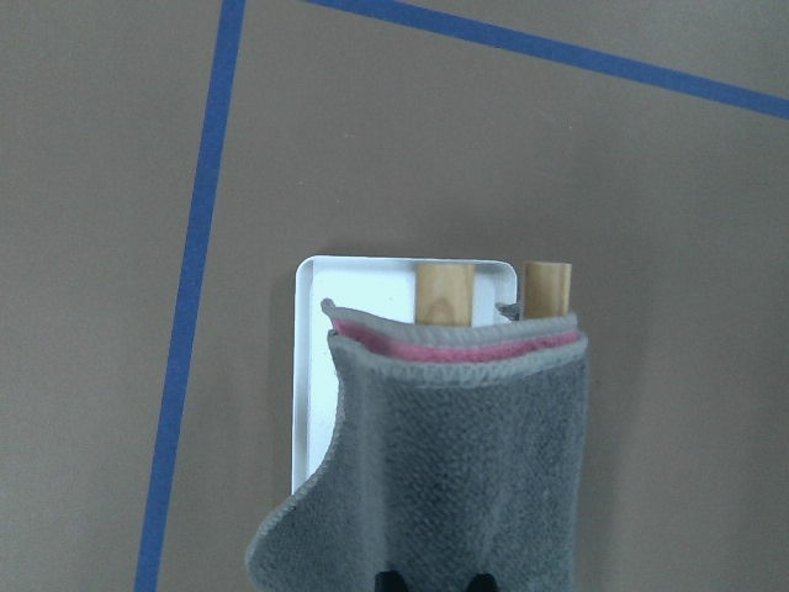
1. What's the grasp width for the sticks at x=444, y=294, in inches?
0.6 inches.
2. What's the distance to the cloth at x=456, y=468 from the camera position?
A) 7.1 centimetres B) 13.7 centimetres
B)
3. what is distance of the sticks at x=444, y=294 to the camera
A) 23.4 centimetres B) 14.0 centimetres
B)
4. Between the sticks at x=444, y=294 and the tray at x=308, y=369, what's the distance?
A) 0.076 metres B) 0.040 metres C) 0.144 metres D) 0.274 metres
C)
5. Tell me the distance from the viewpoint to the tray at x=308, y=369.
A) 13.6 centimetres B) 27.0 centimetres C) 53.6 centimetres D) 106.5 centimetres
B)
